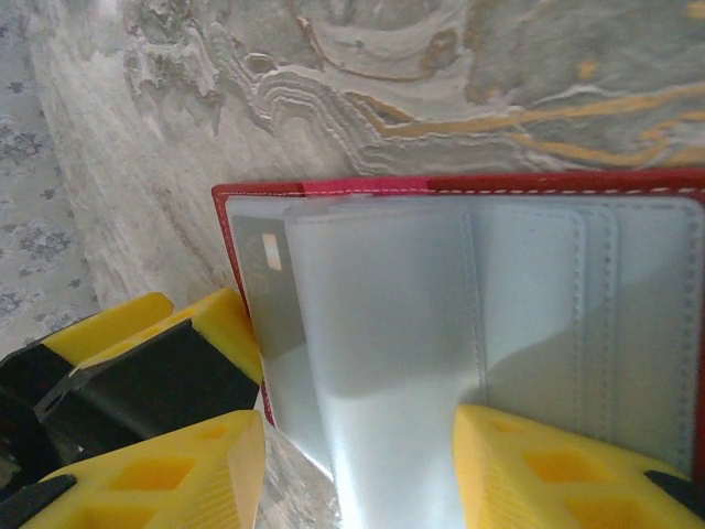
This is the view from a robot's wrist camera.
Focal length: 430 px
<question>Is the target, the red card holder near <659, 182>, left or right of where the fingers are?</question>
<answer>Right</answer>
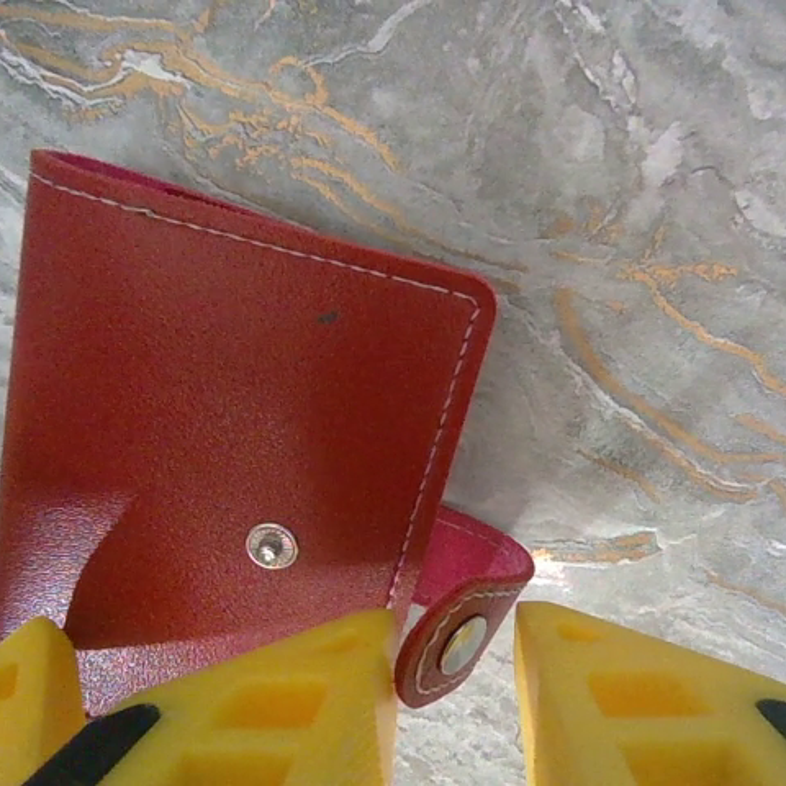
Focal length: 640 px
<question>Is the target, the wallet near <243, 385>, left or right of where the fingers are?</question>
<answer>Left</answer>
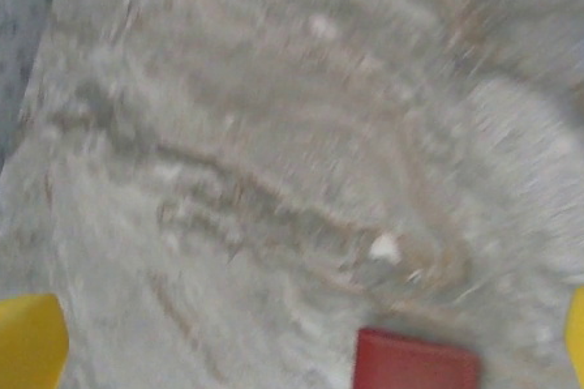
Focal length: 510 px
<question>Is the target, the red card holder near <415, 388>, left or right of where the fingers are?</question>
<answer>Right</answer>
